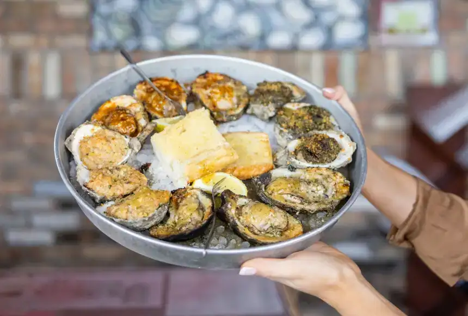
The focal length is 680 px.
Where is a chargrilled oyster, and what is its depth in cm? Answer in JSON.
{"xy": [303, 188], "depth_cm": 77.6}
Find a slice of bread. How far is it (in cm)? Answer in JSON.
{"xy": [192, 149], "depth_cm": 77.4}
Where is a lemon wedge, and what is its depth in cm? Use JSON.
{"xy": [223, 185], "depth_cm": 76.8}
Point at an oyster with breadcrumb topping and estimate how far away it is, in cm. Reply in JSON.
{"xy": [100, 146], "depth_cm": 77.8}
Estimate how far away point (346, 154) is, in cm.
81.0
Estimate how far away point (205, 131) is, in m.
0.787
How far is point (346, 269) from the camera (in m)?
0.812
